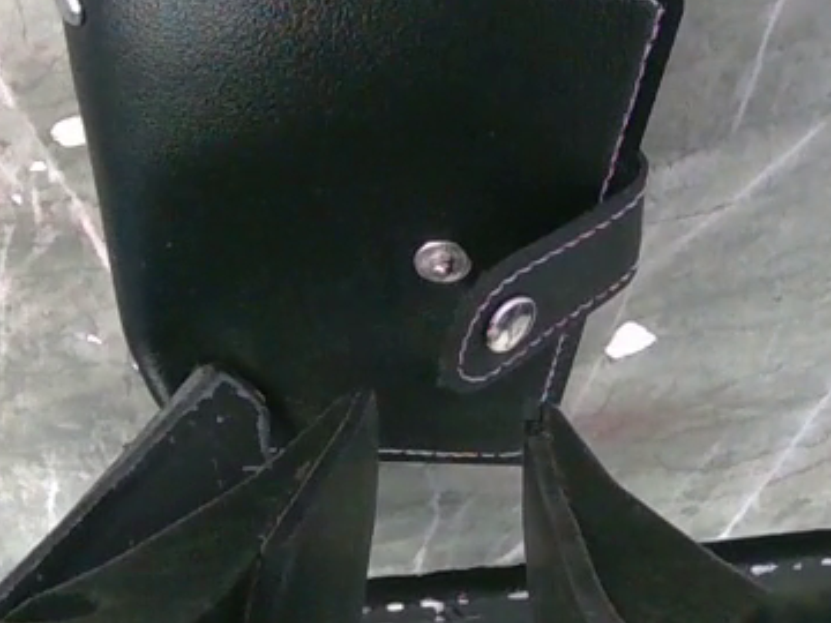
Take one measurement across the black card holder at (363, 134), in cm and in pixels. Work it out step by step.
Actual size ≈ 8.1 cm
Edges: (92, 146), (643, 153)
Size in pixels = √((643 - 92)² + (153 - 146)²) = 551 px
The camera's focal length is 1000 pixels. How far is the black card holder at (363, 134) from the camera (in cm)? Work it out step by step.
Depth = focal length · actual size / size in pixels = 1000 · 8.1 / 551 = 14.7 cm
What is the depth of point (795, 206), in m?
0.177
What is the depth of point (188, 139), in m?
0.141
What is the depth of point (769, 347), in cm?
20.0
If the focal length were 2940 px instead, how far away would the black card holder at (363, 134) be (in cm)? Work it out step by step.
Depth = focal length · actual size / size in pixels = 2940 · 8.1 / 551 = 43.2 cm
